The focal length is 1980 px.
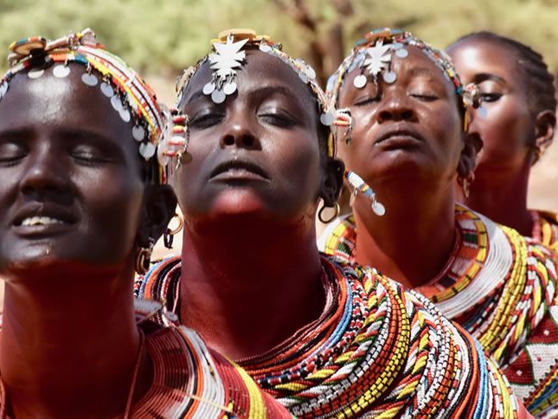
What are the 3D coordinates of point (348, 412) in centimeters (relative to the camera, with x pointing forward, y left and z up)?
(563, -20, -58)

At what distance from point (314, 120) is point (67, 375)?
186 cm

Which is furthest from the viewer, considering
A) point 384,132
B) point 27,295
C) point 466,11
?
point 466,11

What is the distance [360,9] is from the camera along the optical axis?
30972mm

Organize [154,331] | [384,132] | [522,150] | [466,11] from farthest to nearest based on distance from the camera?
[466,11] > [522,150] > [384,132] > [154,331]

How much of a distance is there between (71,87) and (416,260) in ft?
11.4

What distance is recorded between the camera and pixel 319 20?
26.4 m

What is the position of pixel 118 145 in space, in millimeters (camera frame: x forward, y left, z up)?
(4405, 358, 141)

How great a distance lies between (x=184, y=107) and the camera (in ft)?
20.1

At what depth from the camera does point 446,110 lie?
756cm

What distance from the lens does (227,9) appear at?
30.9 m

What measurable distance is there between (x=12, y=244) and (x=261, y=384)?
161cm

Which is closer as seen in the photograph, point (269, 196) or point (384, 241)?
point (269, 196)

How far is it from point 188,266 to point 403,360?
759 mm

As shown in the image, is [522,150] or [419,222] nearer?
[419,222]

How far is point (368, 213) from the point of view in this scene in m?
7.72

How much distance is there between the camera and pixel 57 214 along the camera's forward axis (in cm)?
416

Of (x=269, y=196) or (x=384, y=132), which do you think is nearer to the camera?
(x=269, y=196)

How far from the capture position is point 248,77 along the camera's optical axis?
593 cm

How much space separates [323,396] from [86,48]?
143 centimetres

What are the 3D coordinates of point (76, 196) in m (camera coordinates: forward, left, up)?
(4.23, 0.43, 0.03)

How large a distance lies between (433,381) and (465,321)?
5.42ft

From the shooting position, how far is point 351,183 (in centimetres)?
643
